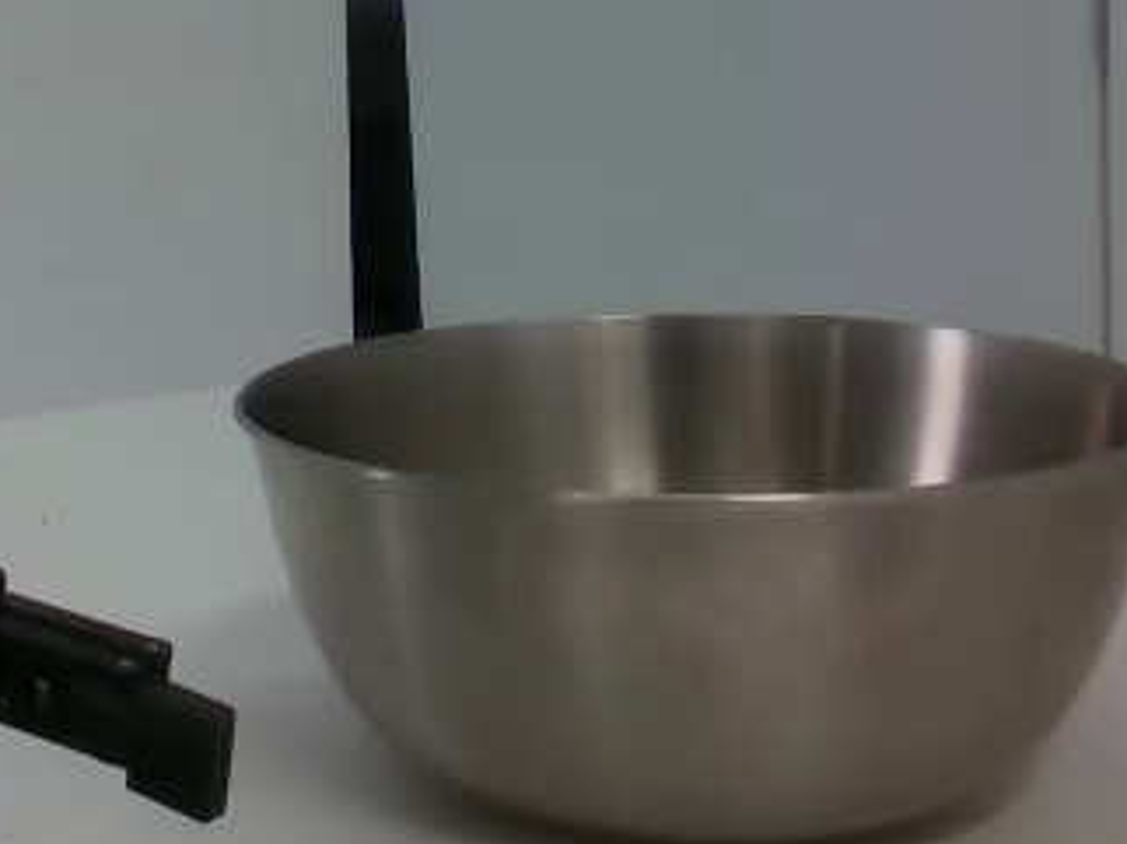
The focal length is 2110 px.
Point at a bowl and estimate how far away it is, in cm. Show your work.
Location: (708, 579)
Endpoints: (292, 579), (1125, 579)
Apparent span = 1125 − 292 = 833 px
Actual span ≈ 18.2 cm
Distance from the camera = focal length × actual span / apparent span = 2110 × 18.2 / 833 = 46.1 cm
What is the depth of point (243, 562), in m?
0.719
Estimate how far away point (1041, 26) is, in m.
0.721
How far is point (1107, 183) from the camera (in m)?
0.707
